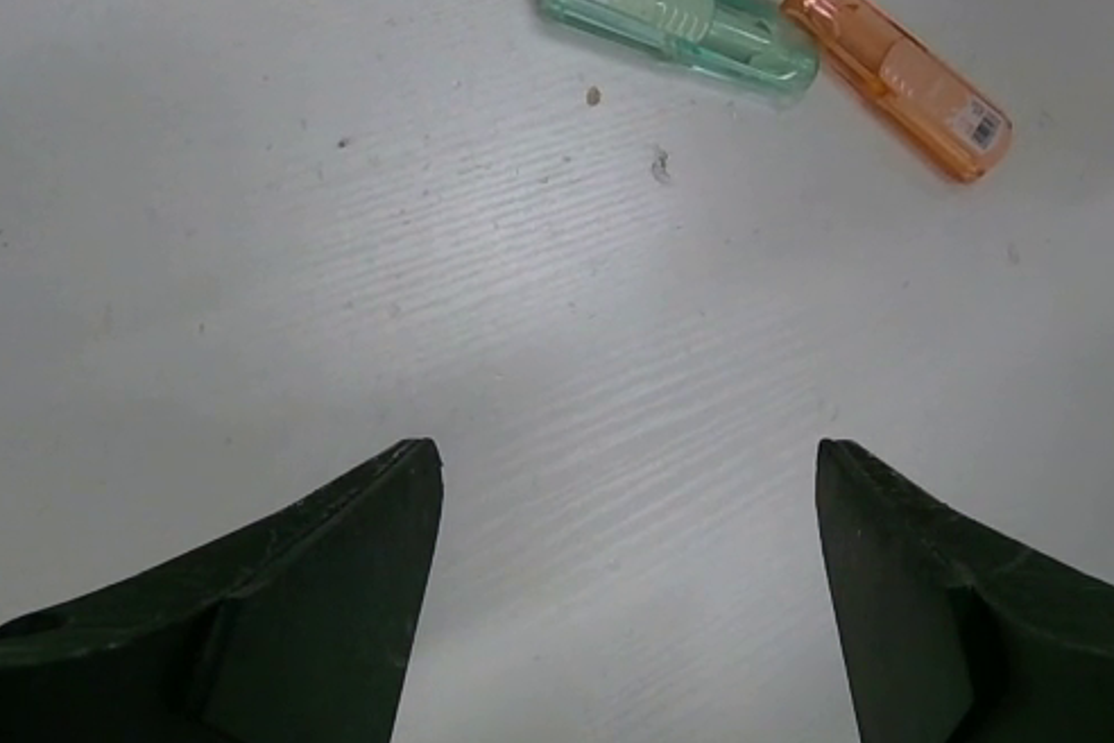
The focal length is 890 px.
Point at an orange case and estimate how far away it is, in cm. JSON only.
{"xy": [872, 53], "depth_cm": 27.0}
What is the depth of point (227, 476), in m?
0.212
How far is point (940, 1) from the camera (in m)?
0.294
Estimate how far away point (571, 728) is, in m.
0.225
